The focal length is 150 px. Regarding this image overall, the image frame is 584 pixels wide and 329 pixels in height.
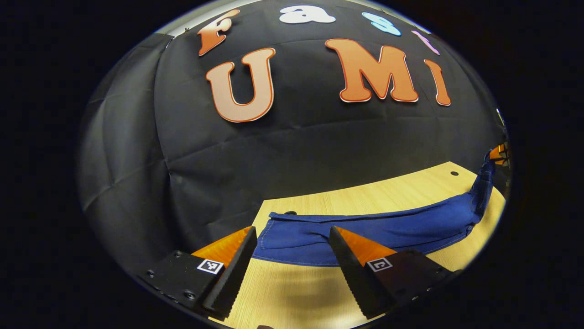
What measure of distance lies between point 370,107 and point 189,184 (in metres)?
0.861

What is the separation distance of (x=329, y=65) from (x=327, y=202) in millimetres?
588

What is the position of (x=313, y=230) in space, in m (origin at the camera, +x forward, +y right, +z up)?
(0.410, 0.069, -0.219)

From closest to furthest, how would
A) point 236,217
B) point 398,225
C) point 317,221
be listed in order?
1. point 398,225
2. point 317,221
3. point 236,217

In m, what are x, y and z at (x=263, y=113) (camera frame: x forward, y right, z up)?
(0.481, -0.101, 0.220)

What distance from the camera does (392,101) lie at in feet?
1.309

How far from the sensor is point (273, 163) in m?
0.586

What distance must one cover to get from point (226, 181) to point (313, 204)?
0.394 meters

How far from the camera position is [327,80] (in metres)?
0.405

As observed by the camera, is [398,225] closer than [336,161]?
Yes

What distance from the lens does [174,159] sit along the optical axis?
0.528 metres

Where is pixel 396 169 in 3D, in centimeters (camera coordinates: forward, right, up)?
(54.8, 48.4, -0.9)

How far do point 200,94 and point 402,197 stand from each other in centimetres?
94.6

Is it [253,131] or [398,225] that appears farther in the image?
[253,131]

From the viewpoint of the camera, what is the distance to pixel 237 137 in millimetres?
540

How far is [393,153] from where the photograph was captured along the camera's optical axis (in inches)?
20.18

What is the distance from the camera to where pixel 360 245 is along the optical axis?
0.096m

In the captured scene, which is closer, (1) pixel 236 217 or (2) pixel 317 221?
(2) pixel 317 221

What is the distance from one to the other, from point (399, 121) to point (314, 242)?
584 millimetres

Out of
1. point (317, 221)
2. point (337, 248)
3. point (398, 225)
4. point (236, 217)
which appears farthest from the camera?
point (236, 217)

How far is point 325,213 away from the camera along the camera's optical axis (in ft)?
1.650

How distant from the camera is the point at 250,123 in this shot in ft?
1.674

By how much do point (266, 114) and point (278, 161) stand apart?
214 millimetres
